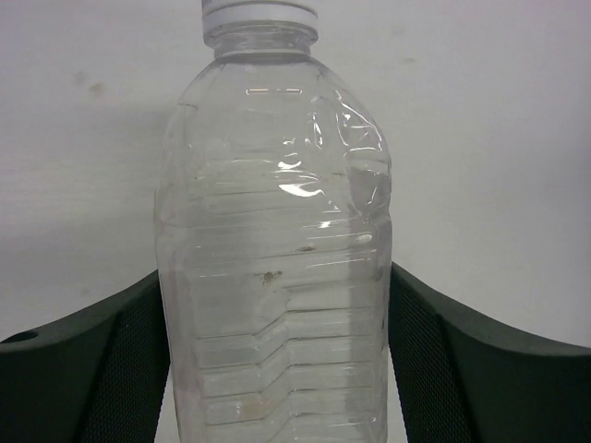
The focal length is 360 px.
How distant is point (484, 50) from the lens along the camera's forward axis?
0.366m

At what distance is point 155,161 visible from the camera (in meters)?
0.247

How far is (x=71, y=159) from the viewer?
8.95 inches

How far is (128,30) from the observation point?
0.238 metres

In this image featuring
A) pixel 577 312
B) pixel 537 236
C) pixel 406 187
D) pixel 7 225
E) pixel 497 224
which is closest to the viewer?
pixel 7 225

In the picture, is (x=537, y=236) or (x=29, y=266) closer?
(x=29, y=266)

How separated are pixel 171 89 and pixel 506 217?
0.351 meters

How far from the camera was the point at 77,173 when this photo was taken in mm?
229

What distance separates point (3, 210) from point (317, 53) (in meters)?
0.245

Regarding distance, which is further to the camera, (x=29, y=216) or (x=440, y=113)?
(x=440, y=113)

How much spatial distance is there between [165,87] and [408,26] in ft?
0.740

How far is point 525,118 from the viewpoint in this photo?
1.288ft

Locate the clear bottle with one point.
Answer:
(272, 185)

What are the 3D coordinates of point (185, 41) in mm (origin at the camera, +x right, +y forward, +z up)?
(-82, 252, 130)

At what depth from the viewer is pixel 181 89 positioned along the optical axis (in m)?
0.252

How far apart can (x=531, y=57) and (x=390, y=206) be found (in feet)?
0.825

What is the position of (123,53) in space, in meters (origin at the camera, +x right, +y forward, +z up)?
(-0.119, 0.237, 0.113)

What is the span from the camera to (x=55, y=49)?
22.2 cm
